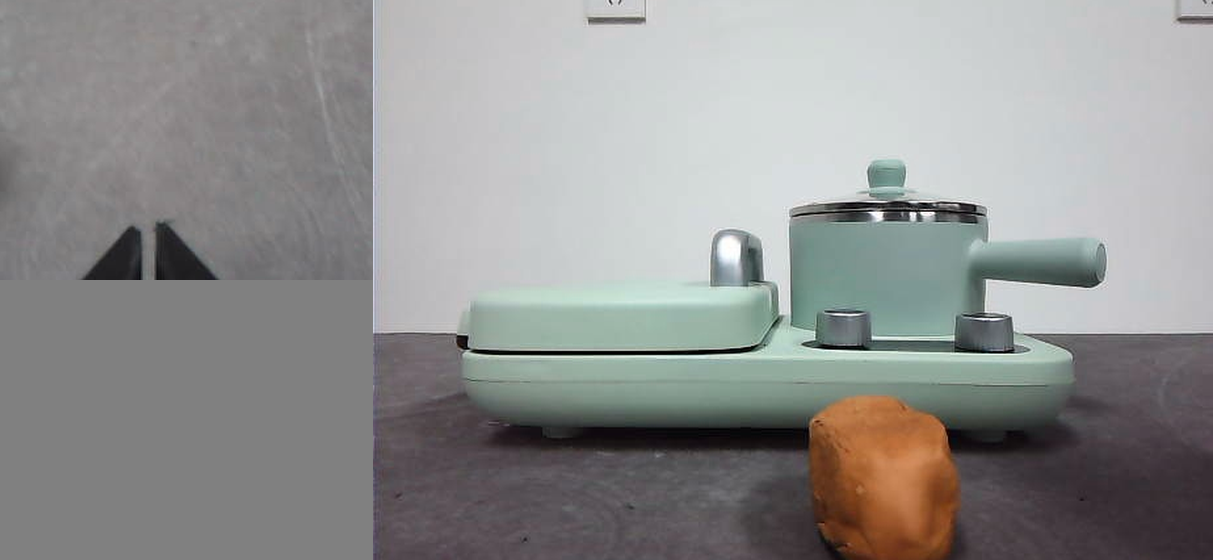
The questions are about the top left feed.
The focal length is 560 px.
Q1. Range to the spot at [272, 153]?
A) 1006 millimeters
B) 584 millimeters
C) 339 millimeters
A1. C)

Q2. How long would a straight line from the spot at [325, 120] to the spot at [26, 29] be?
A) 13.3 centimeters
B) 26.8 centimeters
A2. B)

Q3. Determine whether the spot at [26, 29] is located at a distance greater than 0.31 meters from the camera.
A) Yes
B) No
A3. A)

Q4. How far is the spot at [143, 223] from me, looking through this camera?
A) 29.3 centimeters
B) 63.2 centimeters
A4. A)

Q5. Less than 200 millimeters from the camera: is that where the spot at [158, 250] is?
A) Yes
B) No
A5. A)

